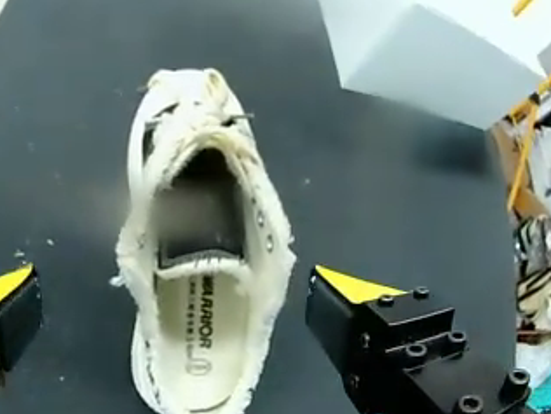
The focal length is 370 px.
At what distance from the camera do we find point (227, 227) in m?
0.21

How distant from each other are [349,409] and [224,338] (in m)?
0.14

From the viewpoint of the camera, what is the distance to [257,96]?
0.34 m

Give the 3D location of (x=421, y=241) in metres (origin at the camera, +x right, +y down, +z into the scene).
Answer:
(0.158, 0.041, 0.375)

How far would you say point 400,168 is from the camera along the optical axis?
1.295 ft

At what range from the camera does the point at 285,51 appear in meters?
0.38

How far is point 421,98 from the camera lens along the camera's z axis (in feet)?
1.40

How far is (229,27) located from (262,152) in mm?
151

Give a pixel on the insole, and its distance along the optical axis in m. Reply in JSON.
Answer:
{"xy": [203, 334], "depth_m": 0.243}

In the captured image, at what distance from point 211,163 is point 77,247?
0.12 m

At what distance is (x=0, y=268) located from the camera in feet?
0.67

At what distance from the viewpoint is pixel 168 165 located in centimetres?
19.6

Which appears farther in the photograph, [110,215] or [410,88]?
[410,88]

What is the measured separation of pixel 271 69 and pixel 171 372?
0.30 metres

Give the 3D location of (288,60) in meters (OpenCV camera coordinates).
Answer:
(0.019, -0.156, 0.379)

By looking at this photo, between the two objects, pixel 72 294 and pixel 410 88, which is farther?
pixel 410 88

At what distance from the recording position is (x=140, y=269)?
16.5 cm

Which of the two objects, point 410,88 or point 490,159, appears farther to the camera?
point 490,159
